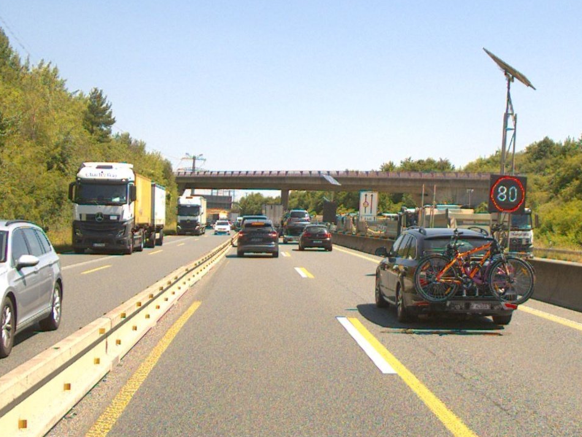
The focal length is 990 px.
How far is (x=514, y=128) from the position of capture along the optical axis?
30397mm

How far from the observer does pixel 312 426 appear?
739 centimetres

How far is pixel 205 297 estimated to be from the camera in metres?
19.7

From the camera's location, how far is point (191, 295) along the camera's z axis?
66.7 ft

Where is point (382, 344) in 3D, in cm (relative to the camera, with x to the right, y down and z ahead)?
(116, 151, 1247)

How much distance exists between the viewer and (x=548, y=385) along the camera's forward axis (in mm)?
9508

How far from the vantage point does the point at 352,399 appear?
28.1 ft

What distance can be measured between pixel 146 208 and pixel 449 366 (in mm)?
40808

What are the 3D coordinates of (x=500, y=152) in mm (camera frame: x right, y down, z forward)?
(6401, -1928, 30314)

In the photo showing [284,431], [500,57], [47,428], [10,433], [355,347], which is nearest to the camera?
[10,433]

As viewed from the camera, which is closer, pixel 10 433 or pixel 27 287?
pixel 10 433

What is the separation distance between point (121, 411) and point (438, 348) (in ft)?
16.8

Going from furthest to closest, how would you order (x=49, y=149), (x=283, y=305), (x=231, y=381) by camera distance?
(x=49, y=149) > (x=283, y=305) > (x=231, y=381)

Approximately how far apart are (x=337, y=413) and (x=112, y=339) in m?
3.31

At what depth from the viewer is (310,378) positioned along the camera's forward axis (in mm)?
9811

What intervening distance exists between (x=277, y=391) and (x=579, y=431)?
8.95ft

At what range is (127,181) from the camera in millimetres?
44509

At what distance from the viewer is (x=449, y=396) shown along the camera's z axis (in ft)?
28.8

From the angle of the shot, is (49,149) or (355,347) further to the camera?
(49,149)

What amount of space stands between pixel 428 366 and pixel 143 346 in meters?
3.51

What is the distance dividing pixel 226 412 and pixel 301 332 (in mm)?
5922

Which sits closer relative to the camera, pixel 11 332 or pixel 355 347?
pixel 11 332

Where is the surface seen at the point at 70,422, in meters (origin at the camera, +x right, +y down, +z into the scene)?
(-1.65, 1.45, 7.41)
